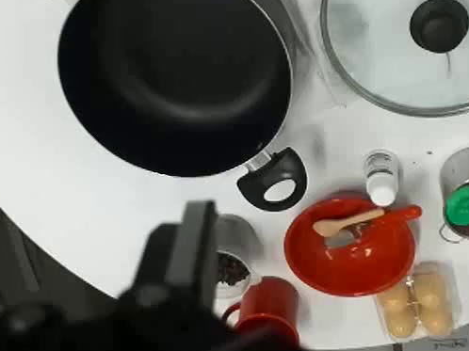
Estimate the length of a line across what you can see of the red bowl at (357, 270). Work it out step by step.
Actual span ≈ 16.4 cm
Edges: (284, 246), (414, 246)
Span in the image = 414 − 284 = 130 px
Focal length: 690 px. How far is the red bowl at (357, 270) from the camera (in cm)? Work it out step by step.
Depth = focal length × actual span / span in the image = 690 × 16.4 / 130 = 87.0 cm
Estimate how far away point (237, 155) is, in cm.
76.6
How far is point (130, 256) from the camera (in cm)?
98.5
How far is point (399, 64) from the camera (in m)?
0.778
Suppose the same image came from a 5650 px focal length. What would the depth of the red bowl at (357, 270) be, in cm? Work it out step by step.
Depth = focal length × actual span / span in the image = 5650 × 16.4 / 130 = 712.8 cm
